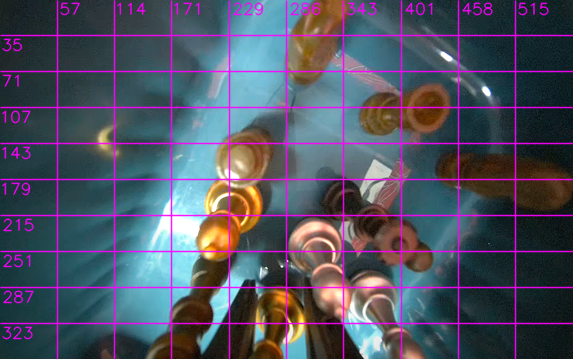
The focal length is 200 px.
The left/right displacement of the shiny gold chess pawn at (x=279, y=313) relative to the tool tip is 0.1 cm left.
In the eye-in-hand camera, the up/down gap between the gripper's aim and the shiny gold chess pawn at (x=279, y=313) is 1.0 cm down.
